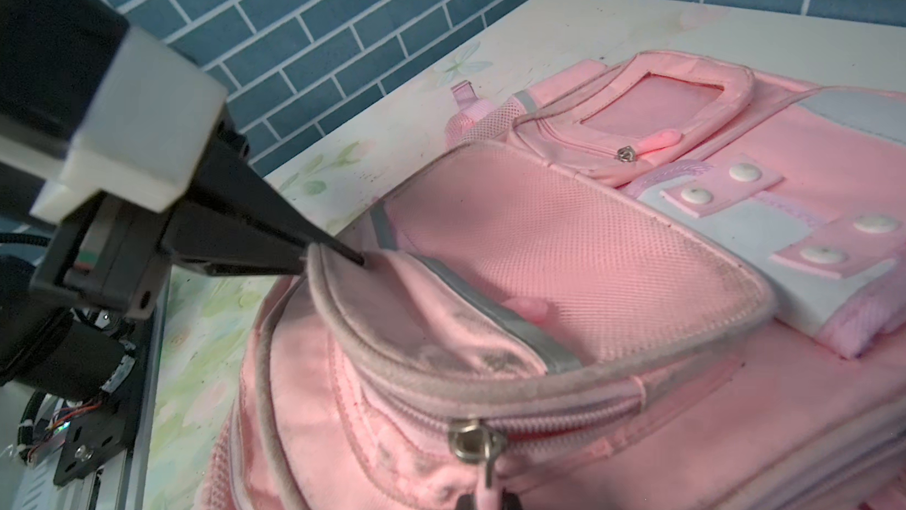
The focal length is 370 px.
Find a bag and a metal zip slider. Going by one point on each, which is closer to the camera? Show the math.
Bag: pixel (549, 321), depth ≈ 13.6 cm
Metal zip slider: pixel (476, 443), depth ≈ 9.9 cm
Depths: 9.9 < 13.6
Answer: metal zip slider
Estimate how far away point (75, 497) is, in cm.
31.8
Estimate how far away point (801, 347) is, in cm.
12.6
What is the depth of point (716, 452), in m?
0.109
